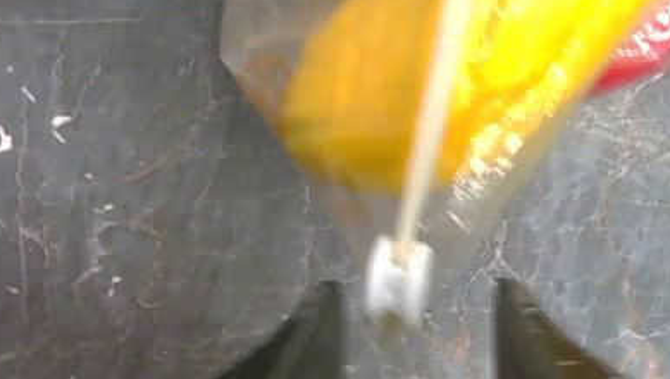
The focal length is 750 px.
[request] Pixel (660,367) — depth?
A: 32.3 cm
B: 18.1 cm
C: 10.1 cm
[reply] A
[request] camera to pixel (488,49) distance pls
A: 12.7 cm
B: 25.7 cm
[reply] A
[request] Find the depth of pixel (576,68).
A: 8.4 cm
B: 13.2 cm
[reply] B
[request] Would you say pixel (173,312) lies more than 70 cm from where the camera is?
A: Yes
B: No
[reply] B
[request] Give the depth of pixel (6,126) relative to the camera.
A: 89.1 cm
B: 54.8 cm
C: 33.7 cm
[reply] C
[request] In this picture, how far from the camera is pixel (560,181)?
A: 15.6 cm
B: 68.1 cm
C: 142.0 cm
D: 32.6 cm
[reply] D
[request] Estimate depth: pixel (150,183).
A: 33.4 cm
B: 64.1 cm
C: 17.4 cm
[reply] A
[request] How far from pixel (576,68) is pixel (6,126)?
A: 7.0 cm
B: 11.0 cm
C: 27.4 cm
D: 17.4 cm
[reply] C
